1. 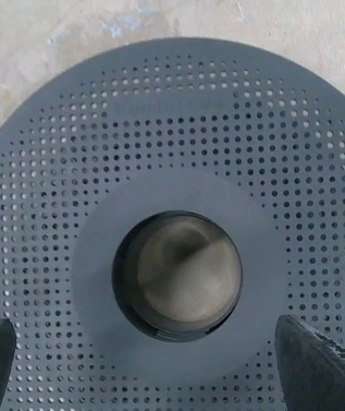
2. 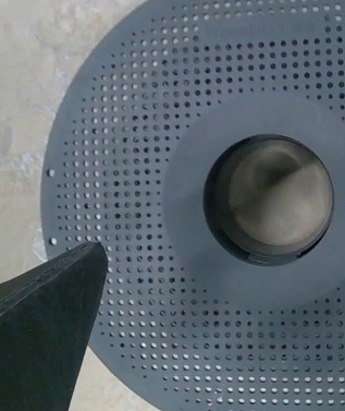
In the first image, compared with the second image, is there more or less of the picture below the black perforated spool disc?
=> Less.
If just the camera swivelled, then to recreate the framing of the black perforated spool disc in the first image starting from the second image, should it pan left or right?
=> Right.
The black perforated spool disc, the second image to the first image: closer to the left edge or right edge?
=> Left edge.
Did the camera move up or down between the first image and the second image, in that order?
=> Down.
